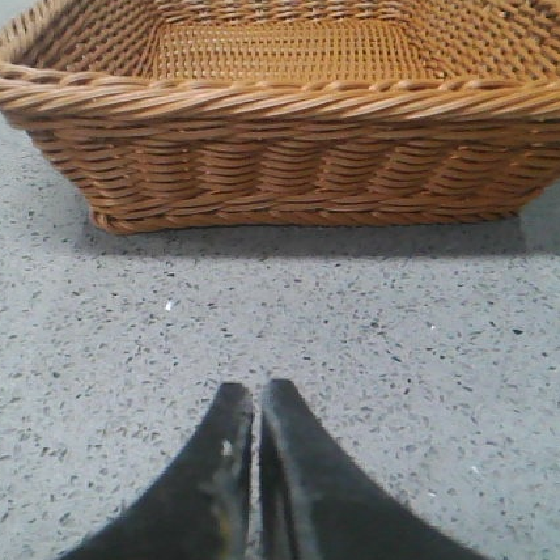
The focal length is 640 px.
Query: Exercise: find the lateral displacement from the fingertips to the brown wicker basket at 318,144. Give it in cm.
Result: Right by 2.4 centimeters.
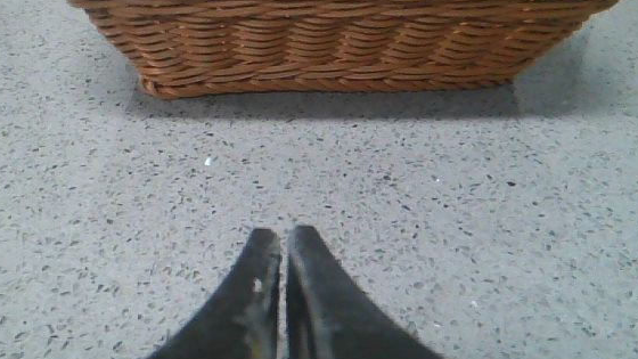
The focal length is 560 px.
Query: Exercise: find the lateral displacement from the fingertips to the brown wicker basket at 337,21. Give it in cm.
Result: Right by 2.4 centimeters.
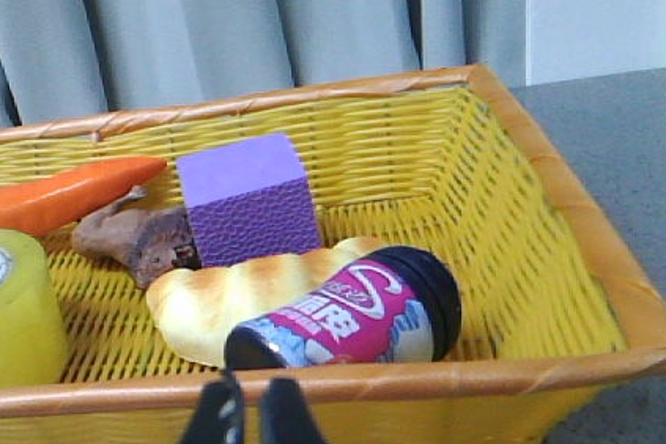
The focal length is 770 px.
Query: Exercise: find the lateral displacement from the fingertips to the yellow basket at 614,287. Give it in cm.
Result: Right by 10.8 centimeters.
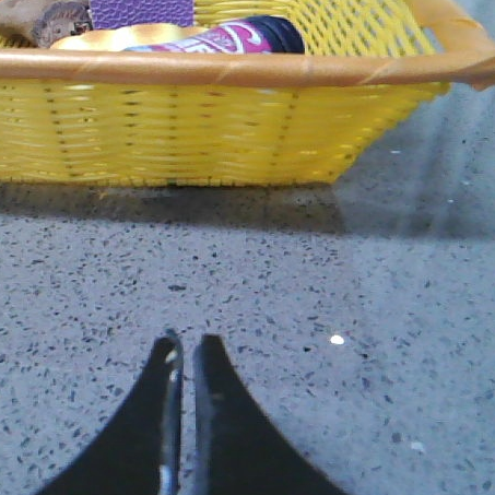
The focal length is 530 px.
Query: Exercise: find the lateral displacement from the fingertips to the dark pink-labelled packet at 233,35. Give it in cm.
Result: Right by 2.4 centimeters.
